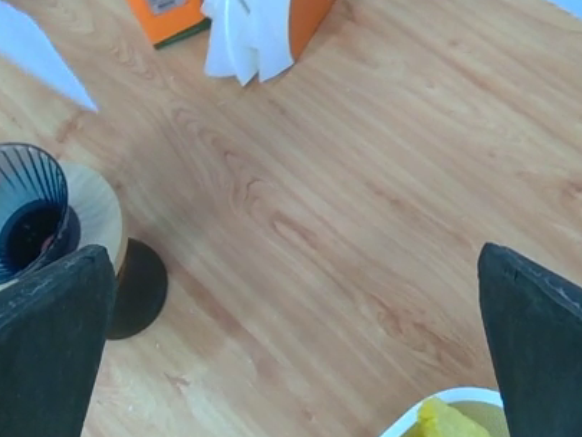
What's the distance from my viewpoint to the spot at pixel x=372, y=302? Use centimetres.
The camera is 51.9 centimetres from the spot at pixel x=372, y=302.

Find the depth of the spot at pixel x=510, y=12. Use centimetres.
Somewhere near 59.7 centimetres.

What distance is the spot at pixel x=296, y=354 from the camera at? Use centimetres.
It's about 51.3 centimetres away.

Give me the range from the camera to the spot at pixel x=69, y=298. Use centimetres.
Depth: 12.4 centimetres.

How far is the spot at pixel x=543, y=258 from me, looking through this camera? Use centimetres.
I'd estimate 50.9 centimetres.

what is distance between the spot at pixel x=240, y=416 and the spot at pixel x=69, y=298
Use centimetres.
Estimated: 40.5 centimetres.

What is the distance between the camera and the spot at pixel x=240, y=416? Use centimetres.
50.3 centimetres, roughly.

